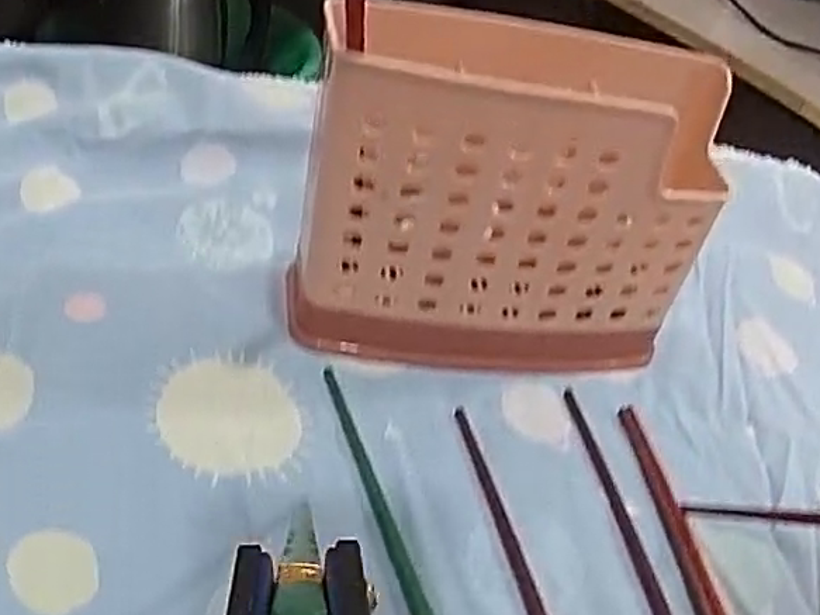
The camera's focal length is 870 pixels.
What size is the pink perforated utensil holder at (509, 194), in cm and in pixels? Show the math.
Physical size ≈ 15.8 cm
Opposite edges: (488, 369), (538, 23)
Size in the image = sqrt((538 - 488)^2 + (369 - 23)^2) = 350 px
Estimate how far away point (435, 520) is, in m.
0.334
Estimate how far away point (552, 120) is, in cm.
30.6
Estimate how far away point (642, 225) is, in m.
0.346
